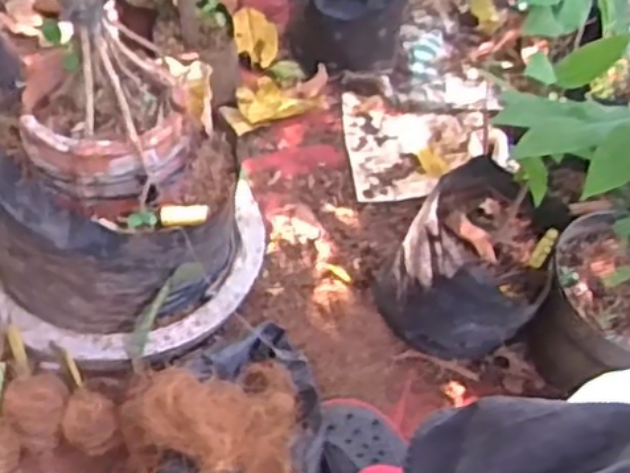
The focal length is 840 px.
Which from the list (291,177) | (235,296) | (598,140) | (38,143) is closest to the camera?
(598,140)

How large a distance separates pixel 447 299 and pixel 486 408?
25.9 cm

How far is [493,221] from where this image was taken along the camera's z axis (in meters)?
1.03

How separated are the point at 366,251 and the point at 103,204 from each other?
39.0 cm

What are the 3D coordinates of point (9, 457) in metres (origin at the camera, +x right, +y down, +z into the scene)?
(-0.322, 0.234, 0.857)

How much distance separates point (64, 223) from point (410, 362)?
18.15 inches

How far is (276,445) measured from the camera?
83.5cm

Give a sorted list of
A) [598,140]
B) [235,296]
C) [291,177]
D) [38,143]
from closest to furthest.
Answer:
[598,140], [38,143], [235,296], [291,177]

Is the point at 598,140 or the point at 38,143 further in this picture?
the point at 38,143

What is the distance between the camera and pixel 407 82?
4.556 feet

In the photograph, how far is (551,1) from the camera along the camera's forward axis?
0.81m

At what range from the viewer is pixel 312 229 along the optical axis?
3.812ft

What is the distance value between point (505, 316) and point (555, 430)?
36.4 cm

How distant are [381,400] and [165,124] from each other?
1.339 feet

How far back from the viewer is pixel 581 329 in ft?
3.06

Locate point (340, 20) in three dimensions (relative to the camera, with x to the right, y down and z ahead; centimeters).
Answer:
(3.7, -33.2, 133.0)

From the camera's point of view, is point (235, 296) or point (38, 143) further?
point (235, 296)

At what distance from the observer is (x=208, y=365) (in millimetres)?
870

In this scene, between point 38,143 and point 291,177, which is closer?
point 38,143

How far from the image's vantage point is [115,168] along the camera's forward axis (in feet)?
2.76

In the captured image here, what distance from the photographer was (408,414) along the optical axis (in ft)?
3.27

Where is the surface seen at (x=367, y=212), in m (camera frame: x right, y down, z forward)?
(0.074, -0.033, 1.203)

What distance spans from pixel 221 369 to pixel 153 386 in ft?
0.28
